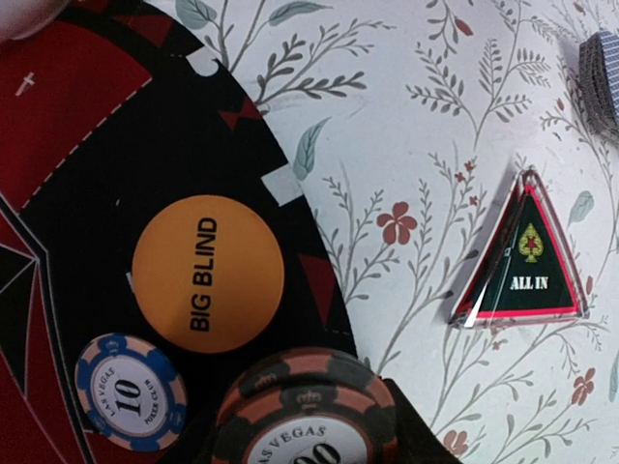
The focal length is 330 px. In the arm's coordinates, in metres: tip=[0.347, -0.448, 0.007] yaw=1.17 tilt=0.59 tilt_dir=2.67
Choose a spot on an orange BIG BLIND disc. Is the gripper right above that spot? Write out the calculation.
Orange BIG BLIND disc: at (208, 274)
Spot straight below the gripper: (307, 394)
Offset right in the picture ~ -0.030 m
Offset up in the picture ~ 0.038 m
Picture right, in the arm's axes = (cos(yaw), sin(yaw)) = (cos(1.17), sin(1.17)) = (0.390, 0.921)
Picture up, in the arm's axes = (-sin(yaw), cos(yaw)) = (-0.921, 0.390)
Move = offset right * picture right + offset up * picture up = -0.030 * (0.390, 0.921) + 0.038 * (-0.921, 0.390) = (-0.047, -0.013) m
Goal = tip + move = (0.347, -0.448) + (-0.047, -0.013) = (0.300, -0.461) m
Distance to move = sqrt((-0.047)**2 + (-0.013)**2) = 0.049 m
Lined up (within 0.02 m)? 0.049 >= 0.02, so no
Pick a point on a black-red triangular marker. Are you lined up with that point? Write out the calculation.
Black-red triangular marker: at (522, 259)
Spot straight below the gripper: (307, 394)
Offset right in the picture ~ 0.079 m
Offset up in the picture ~ 0.041 m
Picture right, in the arm's axes = (cos(yaw), sin(yaw)) = (cos(1.17), sin(1.17)) = (0.390, 0.921)
Picture up, in the arm's axes = (-sin(yaw), cos(yaw)) = (-0.921, 0.390)
Move = offset right * picture right + offset up * picture up = 0.079 * (0.390, 0.921) + 0.041 * (-0.921, 0.390) = (-0.007, 0.089) m
Goal = tip + move = (0.347, -0.448) + (-0.007, 0.089) = (0.340, -0.359) m
Distance to move = sqrt((-0.007)**2 + 0.089**2) = 0.089 m
Lined up (within 0.02 m)? 0.089 >= 0.02, so no
